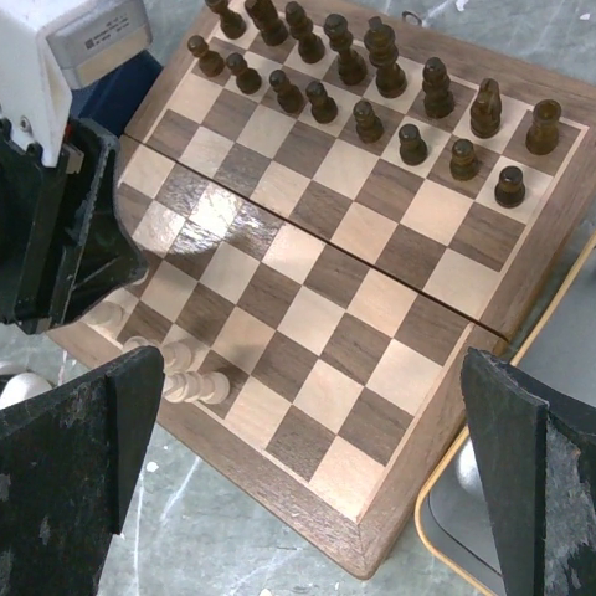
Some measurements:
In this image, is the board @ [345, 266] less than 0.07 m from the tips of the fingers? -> No
